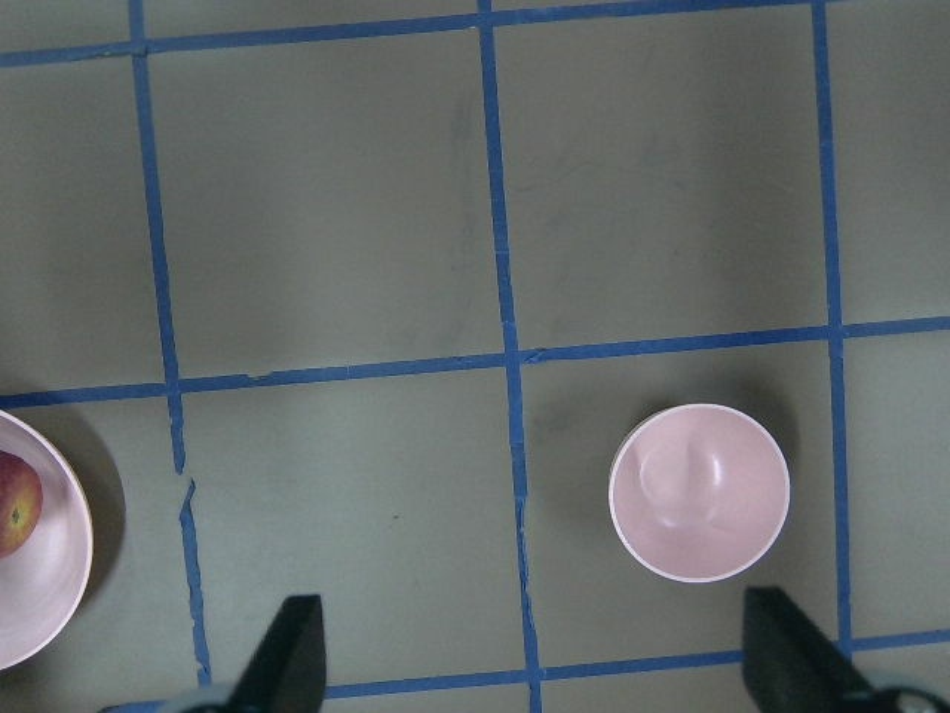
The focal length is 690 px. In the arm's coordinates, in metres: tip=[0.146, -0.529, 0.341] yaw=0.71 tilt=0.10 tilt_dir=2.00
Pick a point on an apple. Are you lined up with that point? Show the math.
Apple: at (21, 490)
Spot straight below the gripper: (486, 434)
Error right in the image ~ -0.307 m
Error up in the image ~ -0.023 m
Image right, in the arm's axes = (cos(yaw), sin(yaw)) = (cos(0.71), sin(0.71)) = (0.758, 0.652)
Image up, in the arm's axes = (-sin(yaw), cos(yaw)) = (-0.652, 0.758)
Move = error right * image right + error up * image up = -0.307 * (0.758, 0.652) + (-0.023) * (-0.652, 0.758) = (-0.218, -0.218) m
Target = tip + move = (0.146, -0.529) + (-0.218, -0.218) = (-0.072, -0.747) m
Distance to move = sqrt((-0.218)**2 + (-0.218)**2) = 0.308 m
Lined up (within 0.02 m)? 0.308 >= 0.02, so no
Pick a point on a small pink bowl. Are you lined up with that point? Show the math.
Small pink bowl: at (701, 489)
Spot straight below the gripper: (486, 434)
Error right in the image ~ 0.157 m
Error up in the image ~ -0.045 m
Image right, in the arm's axes = (cos(yaw), sin(yaw)) = (cos(0.71), sin(0.71)) = (0.758, 0.652)
Image up, in the arm's axes = (-sin(yaw), cos(yaw)) = (-0.652, 0.758)
Move = error right * image right + error up * image up = 0.157 * (0.758, 0.652) + (-0.045) * (-0.652, 0.758) = (0.148, 0.068) m
Target = tip + move = (0.146, -0.529) + (0.148, 0.068) = (0.294, -0.461) m
Distance to move = sqrt(0.148**2 + 0.068**2) = 0.163 m
Lined up (within 0.02 m)? 0.163 >= 0.02, so no
